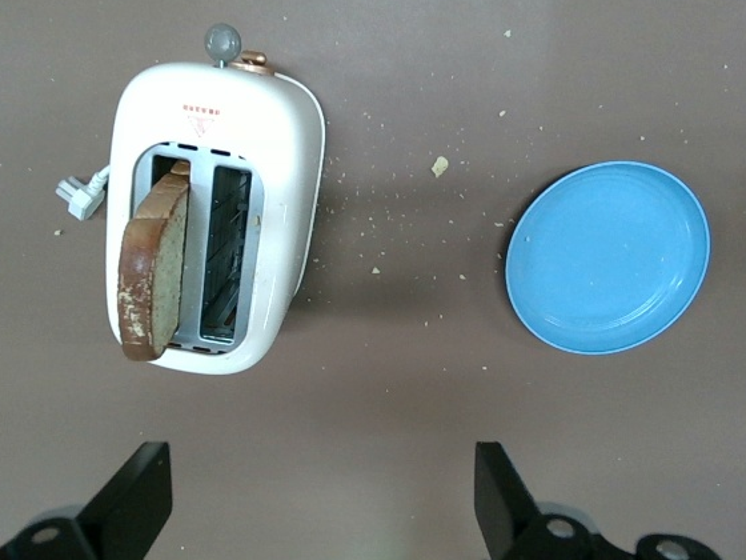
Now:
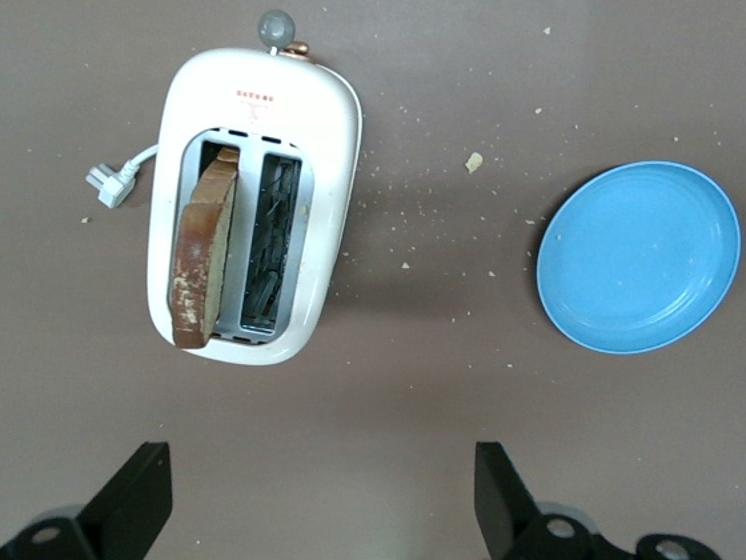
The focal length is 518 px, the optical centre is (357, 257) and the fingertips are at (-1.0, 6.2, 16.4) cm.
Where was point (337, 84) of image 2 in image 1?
[288, 95]
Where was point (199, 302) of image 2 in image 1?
[145, 315]
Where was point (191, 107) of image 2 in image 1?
[139, 122]
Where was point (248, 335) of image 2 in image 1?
[208, 345]
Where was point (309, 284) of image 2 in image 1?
[265, 294]
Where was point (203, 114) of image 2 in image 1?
[151, 129]
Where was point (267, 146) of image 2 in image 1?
[216, 158]
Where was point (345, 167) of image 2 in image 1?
[296, 177]
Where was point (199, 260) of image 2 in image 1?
[141, 275]
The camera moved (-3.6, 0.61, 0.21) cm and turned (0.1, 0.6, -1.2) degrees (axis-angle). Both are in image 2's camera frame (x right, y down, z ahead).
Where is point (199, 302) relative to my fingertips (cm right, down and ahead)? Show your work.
In image 1: (145, 315)
Lens distortion: small
With the camera's turn undone = (145, 315) rotated by (-0.1, -0.6, 1.2) degrees = (137, 312)
Parallax in x = 137 - 199 = -62 px
Pixels from centre = 137 - 357 = -220 px
Depth = (focal length * move right - pixels from centre * move ahead) / parallax = (518 * (-3.6) - (-220) * 0.21) / (-62) = (-1864.8 - (-46.2)) / (-62) = -1818.6 / (-62) = 29.3 cm
Right of the camera = (x - centre x) * depth / focal length = (199 - 357) * 29.3 / 518 = -8.9 cm
Down from the camera = (y - centre y) * depth / focal length = (302 - 257) * 29.3 / 518 = 2.5 cm
From the fingertips = (right, down, depth) - fingertips = (-8.9, 2.5, 29.3) - (-1.0, 6.2, 16.4) = (-7.9, -3.7, 12.9) cm
Would the fingertips close on that exact spot? no
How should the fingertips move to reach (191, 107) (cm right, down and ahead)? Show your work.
In image 1: (139, 122)
Lens distortion: small
With the camera's turn undone = (139, 122) rotated by (-0.1, -0.6, 1.2) degrees = (136, 118)
Parallax in x = 136 - 191 = -55 px
Pixels from centre = 136 - 357 = -221 px
Depth = (focal length * move right - pixels from centre * move ahead) / parallax = (518 * (-3.6) - (-221) * 0.21) / (-55) = (-1864.8 - (-46.41)) / (-55) = -1818.39 / (-55) = 33.1 cm
Right of the camera = (x - centre x) * depth / focal length = (191 - 357) * 33.1 / 518 = -10.6 cm
Down from the camera = (y - centre y) * depth / focal length = (107 - 257) * 33.1 / 518 = -9.6 cm
From the fingertips = (right, down, depth) - fingertips = (-10.6, -9.6, 33.1) - (-1.0, 6.2, 16.4) = (-9.6, -15.8, 16.7) cm
Would the fingertips close on that exact spot? no
